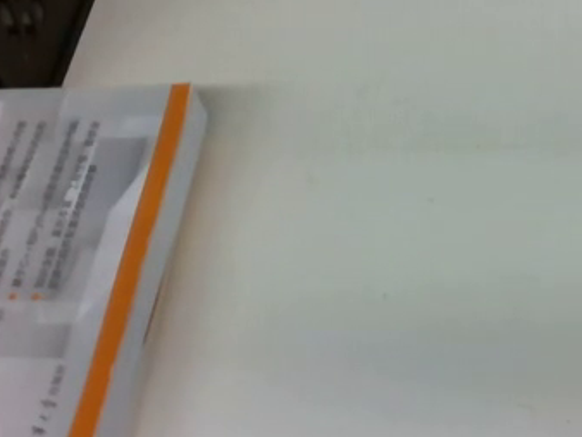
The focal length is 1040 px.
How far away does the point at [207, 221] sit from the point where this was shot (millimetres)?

404

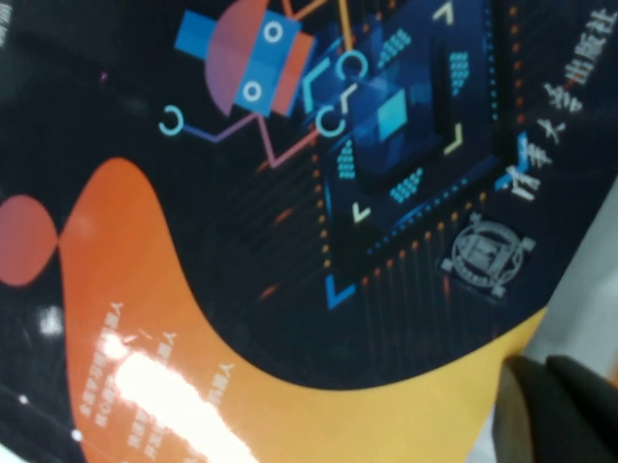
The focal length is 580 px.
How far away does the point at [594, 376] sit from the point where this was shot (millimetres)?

105

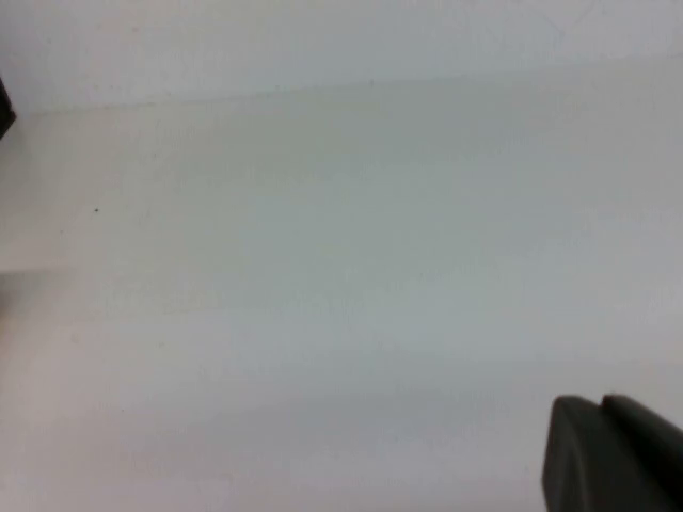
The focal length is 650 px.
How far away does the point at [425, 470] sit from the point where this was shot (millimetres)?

280

